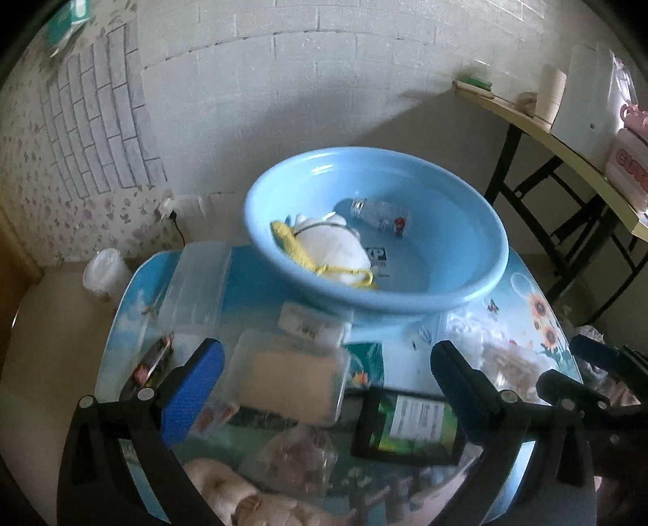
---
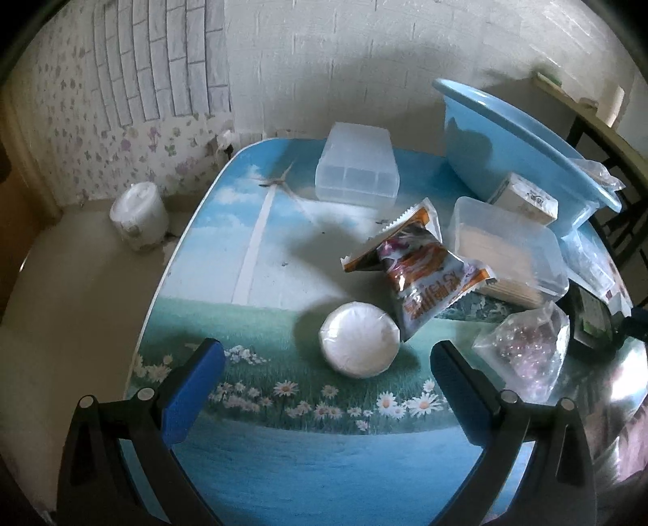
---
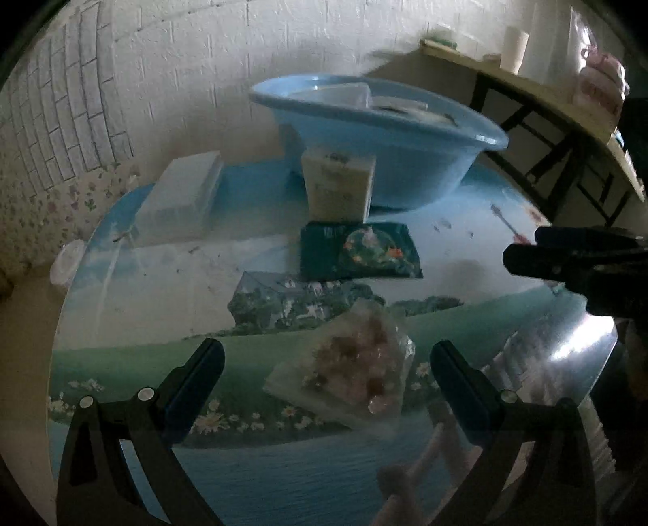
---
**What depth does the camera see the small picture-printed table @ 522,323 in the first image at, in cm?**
The small picture-printed table @ 522,323 in the first image sits about 22.9 cm away.

